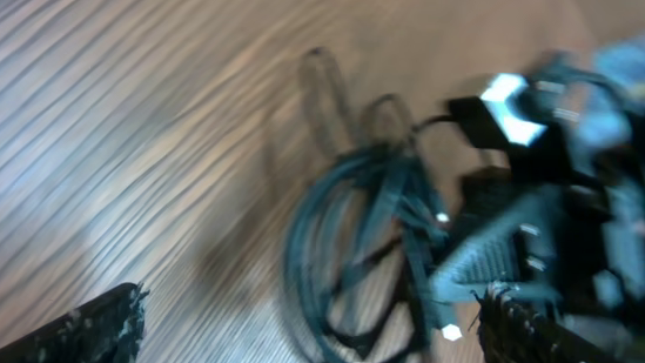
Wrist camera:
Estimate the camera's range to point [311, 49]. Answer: Roughly 30.3 centimeters.
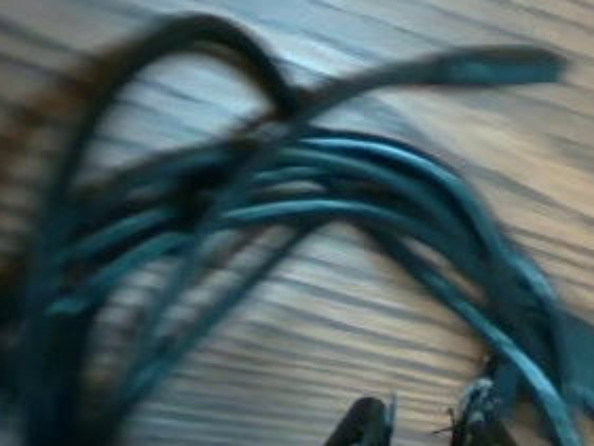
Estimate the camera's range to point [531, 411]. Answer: Roughly 16.3 centimeters.
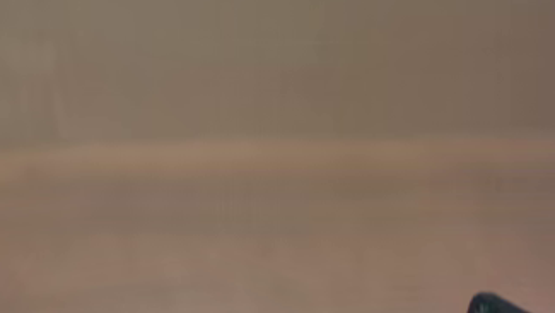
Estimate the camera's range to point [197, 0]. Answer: Roughly 58.5 centimeters.
